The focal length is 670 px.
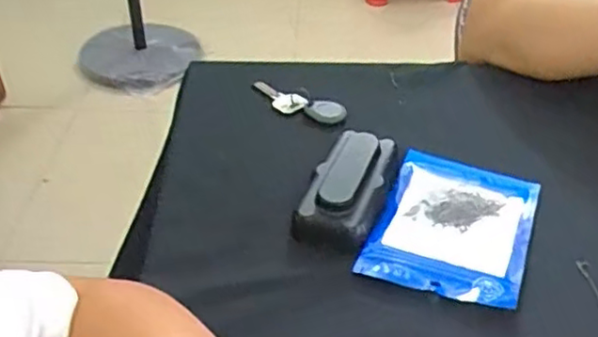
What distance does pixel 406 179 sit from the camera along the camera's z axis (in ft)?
1.578

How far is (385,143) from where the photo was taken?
481 millimetres

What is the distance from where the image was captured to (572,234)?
0.431m

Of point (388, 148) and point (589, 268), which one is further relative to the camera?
point (388, 148)

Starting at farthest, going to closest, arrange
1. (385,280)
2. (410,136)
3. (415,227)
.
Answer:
(410,136) > (415,227) > (385,280)

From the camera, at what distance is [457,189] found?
0.469 m

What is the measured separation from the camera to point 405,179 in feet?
1.576

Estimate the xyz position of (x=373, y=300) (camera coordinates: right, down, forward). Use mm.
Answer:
(44, 77, 386)

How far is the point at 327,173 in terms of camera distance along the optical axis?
0.444 metres

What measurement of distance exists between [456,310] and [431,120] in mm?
224

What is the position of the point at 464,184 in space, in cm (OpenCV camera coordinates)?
(11.8, 1.1, 47.3)

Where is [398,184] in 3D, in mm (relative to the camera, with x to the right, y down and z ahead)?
(69, 11, 463)

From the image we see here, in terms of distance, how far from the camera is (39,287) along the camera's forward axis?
28.7 cm

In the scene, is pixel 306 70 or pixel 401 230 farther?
pixel 306 70

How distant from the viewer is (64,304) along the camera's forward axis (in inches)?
11.22

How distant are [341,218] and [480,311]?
0.338 feet

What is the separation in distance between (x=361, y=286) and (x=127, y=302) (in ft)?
0.478

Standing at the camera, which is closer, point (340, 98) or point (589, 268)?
point (589, 268)

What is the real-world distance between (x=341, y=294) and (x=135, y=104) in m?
1.666

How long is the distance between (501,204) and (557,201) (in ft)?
0.130

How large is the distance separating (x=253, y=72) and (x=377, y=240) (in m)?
0.232

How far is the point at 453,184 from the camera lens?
472 millimetres

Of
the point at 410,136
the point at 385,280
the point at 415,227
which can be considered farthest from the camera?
the point at 410,136
